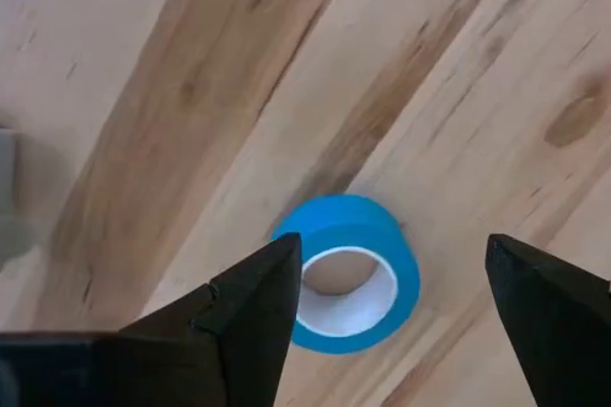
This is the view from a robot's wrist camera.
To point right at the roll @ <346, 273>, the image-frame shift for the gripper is down.
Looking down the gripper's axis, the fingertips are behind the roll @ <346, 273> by 5.9 cm.
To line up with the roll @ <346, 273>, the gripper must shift left.
